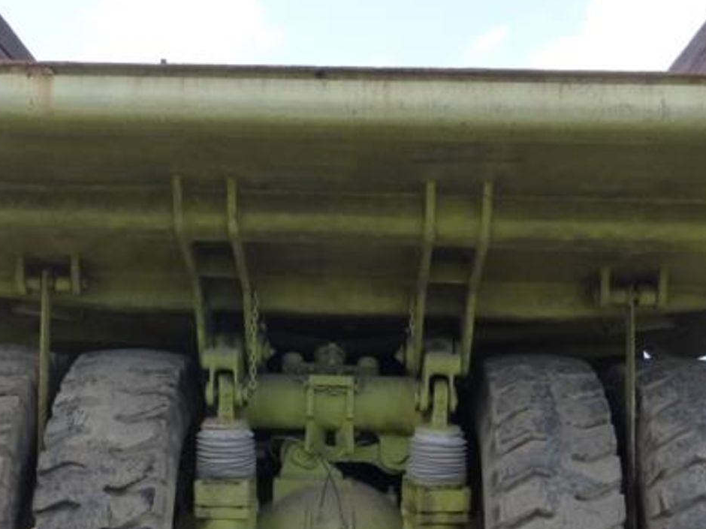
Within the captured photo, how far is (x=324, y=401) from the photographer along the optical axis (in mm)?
3965

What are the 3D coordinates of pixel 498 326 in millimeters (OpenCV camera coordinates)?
(530, 227, 4124)

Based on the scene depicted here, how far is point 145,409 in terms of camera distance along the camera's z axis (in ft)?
11.7

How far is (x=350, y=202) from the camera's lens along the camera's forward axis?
336cm

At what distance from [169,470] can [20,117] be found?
1237 mm

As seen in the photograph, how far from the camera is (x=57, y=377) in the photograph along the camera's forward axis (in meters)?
4.04

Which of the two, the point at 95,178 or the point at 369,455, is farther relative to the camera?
the point at 369,455

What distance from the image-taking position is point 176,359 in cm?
383

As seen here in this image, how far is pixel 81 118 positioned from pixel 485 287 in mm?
1575

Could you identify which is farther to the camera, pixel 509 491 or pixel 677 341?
pixel 677 341

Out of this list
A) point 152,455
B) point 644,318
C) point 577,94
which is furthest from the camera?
point 644,318

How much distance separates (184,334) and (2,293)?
765 millimetres

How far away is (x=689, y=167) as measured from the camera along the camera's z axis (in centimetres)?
318

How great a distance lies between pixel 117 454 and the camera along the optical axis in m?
3.44

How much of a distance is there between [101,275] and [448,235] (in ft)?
4.06

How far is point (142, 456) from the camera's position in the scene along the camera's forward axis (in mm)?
3445

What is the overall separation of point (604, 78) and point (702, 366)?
4.47ft

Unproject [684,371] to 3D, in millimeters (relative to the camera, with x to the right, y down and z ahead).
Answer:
(1107, 361, 3784)

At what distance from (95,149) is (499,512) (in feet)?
5.21

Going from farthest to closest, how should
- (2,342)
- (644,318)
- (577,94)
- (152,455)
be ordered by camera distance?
(2,342), (644,318), (152,455), (577,94)

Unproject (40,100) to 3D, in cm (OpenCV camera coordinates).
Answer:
(-80, -42, 287)

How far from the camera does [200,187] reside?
3.31m

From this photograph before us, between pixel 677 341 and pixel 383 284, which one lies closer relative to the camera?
pixel 383 284
